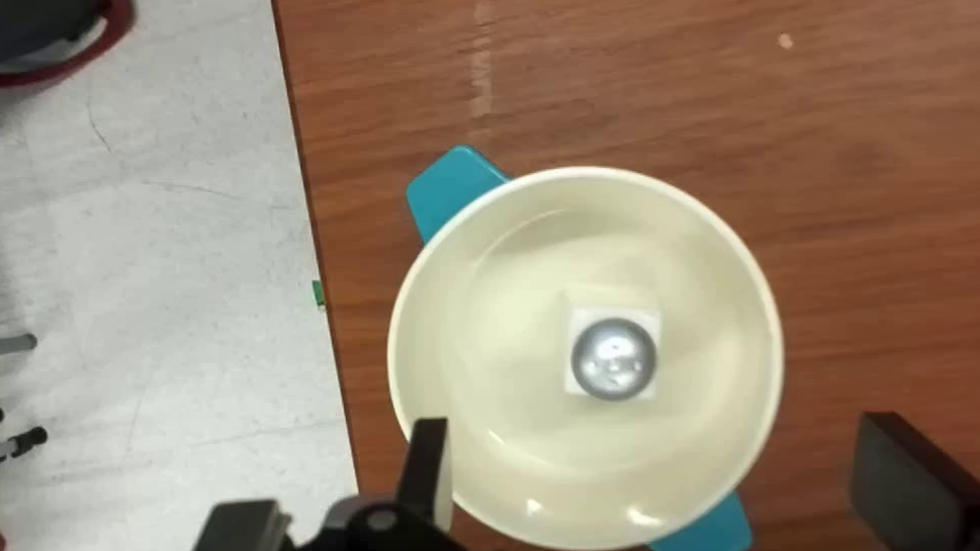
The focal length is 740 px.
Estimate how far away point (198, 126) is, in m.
1.064
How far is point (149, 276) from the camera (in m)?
1.109
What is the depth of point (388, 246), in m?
0.303
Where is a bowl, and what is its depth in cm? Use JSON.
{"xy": [523, 434], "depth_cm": 29.7}
